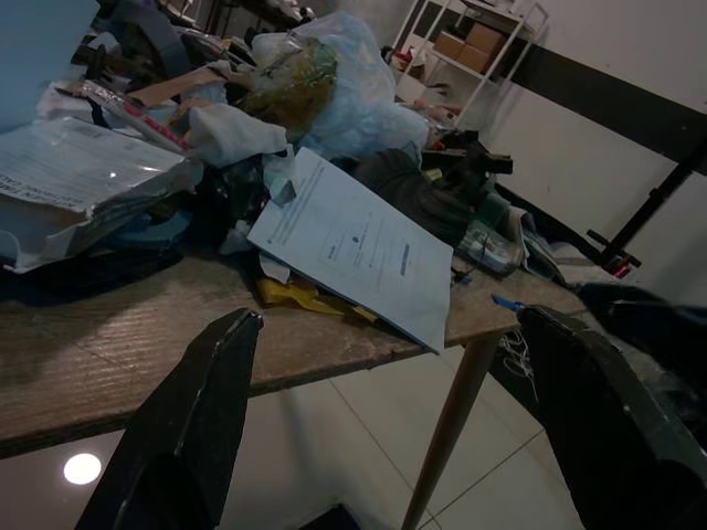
How far from the camera would you say pixel (x=116, y=59) is in millimeters? Leave out the unit.
=> 395
how far apart the white sheet seen at (x=355, y=243) and pixel (x=305, y=161)
Answer in millimeters. Leave out the unit.
=> 75
Tell me how far into the scene the white sheet seen at (x=355, y=243) sits, measured from the camera. Answer in millimeters. Leave out the unit.
=> 334
How far is pixel (x=305, y=161) from where the picture was taken in millimeters? Leave out the unit.
=> 345
What is the distance between the camera and pixel (x=24, y=123) in millimeters? Leave out the unit.
=> 240
Which is closer to where the photo was taken from, pixel (x=74, y=200) or pixel (x=565, y=322)?
=> pixel (x=565, y=322)
Distance from camera to pixel (x=194, y=448): does it exceed 50 millimetres?
=> Yes
